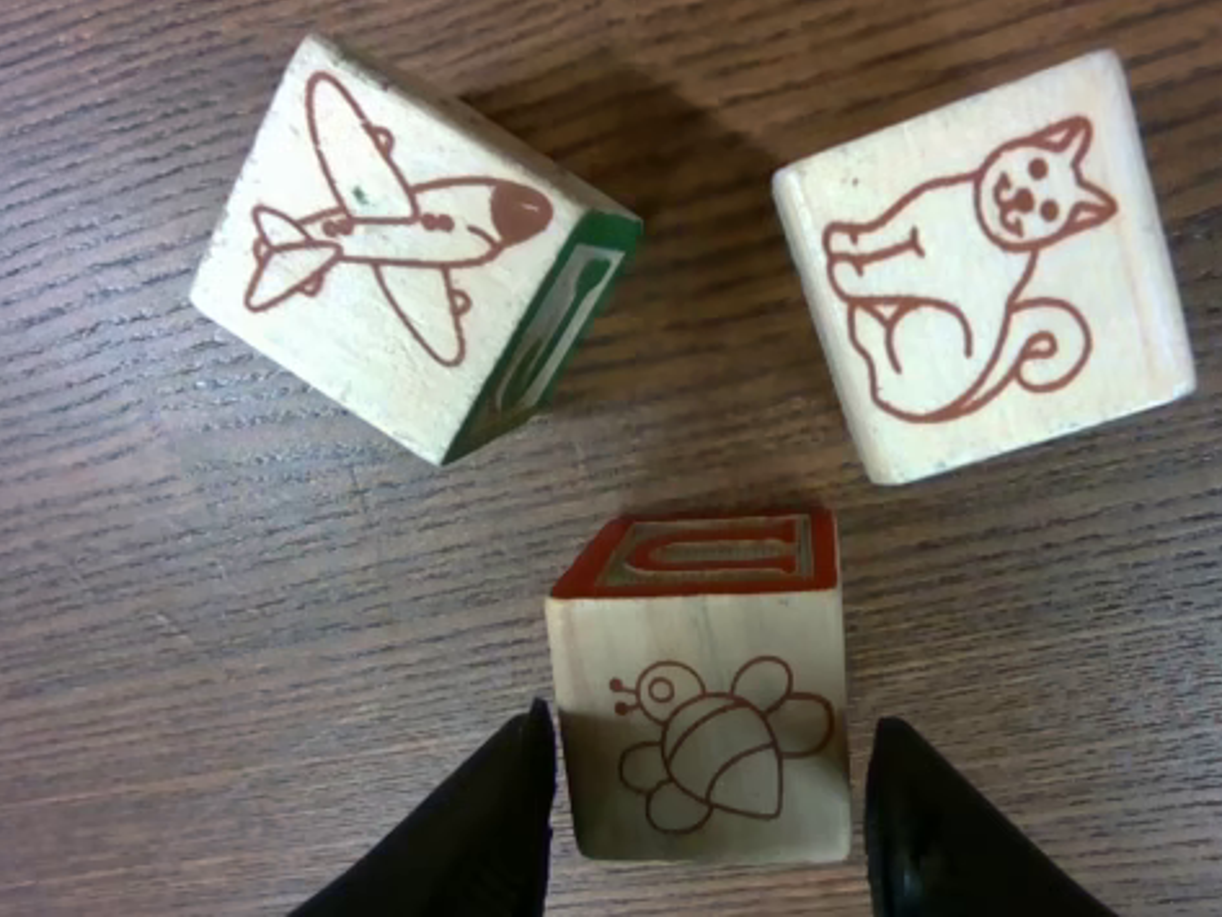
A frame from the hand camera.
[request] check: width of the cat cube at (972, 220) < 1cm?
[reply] Nope.
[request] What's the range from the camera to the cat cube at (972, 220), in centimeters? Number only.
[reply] 7.1
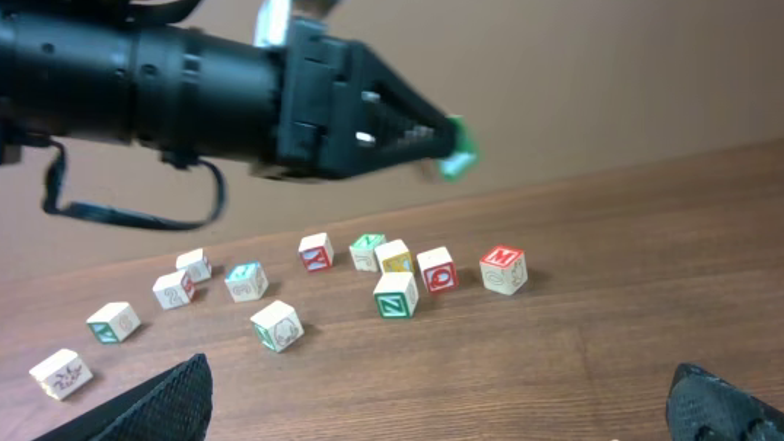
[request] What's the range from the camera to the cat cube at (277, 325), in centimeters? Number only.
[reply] 41.9
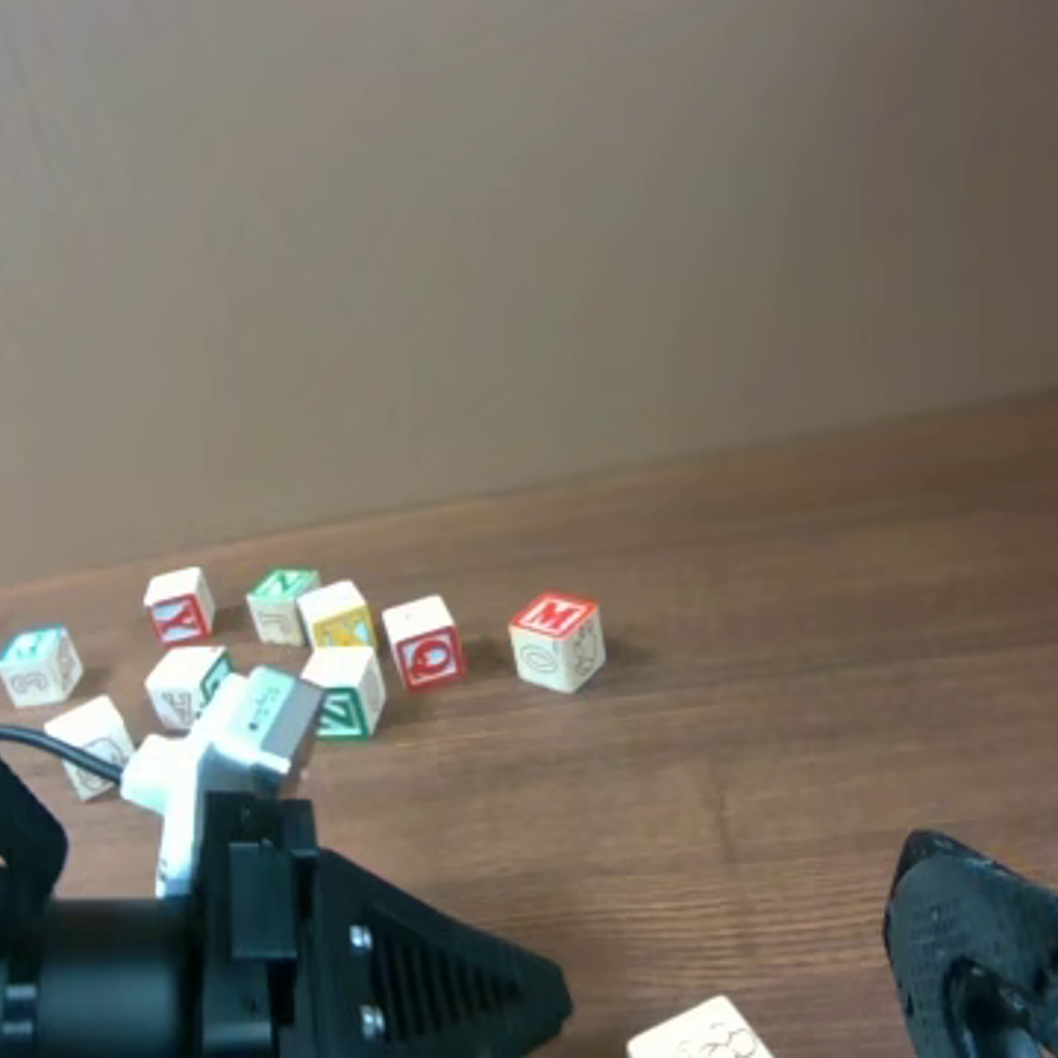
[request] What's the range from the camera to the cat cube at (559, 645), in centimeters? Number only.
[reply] 41.9
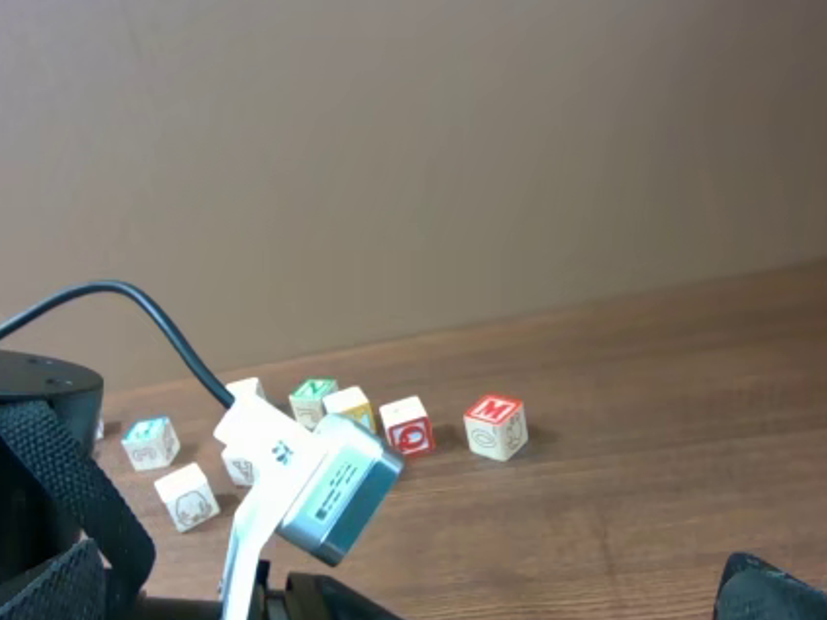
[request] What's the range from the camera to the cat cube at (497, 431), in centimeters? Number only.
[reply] 42.0
